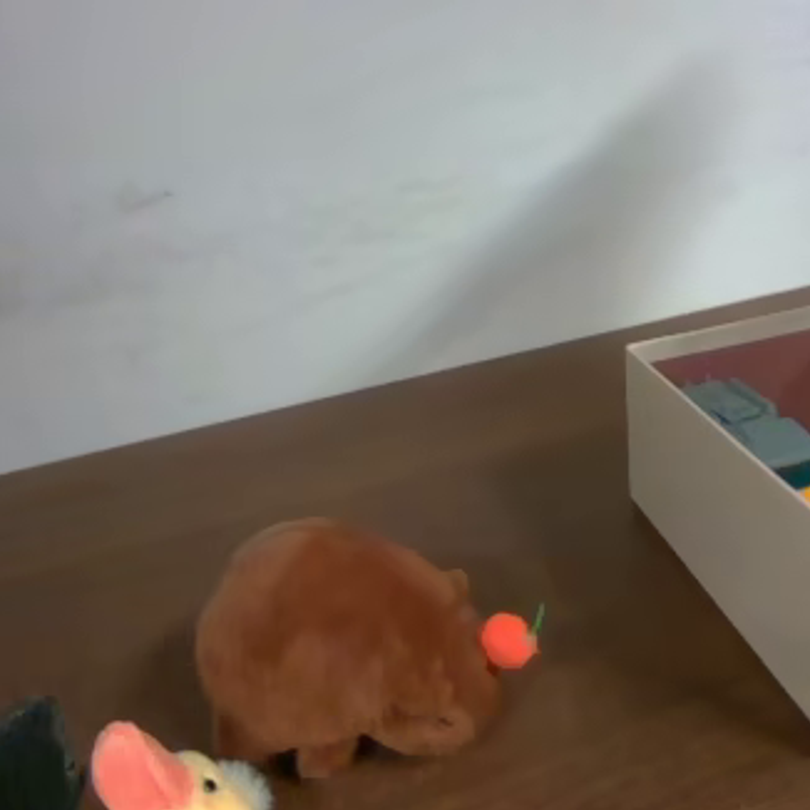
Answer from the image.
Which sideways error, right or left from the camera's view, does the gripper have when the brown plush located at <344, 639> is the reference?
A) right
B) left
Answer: A)
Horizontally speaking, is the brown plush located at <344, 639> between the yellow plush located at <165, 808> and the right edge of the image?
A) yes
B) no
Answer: A)
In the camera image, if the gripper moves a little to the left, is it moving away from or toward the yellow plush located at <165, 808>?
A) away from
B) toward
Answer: B)
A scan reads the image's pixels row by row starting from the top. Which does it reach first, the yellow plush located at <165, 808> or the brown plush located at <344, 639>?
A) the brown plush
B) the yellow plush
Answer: A)
